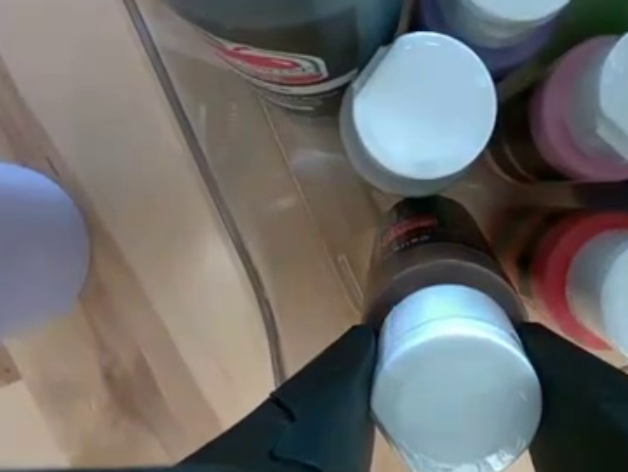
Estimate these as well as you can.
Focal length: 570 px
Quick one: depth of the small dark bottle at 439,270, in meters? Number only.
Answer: 0.105
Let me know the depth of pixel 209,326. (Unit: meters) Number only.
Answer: 0.218
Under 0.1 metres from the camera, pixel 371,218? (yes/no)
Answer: no
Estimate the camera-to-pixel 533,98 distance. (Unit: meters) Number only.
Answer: 0.136
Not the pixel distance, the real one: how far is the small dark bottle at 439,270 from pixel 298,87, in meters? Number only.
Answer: 0.054
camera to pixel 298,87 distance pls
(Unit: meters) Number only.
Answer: 0.130
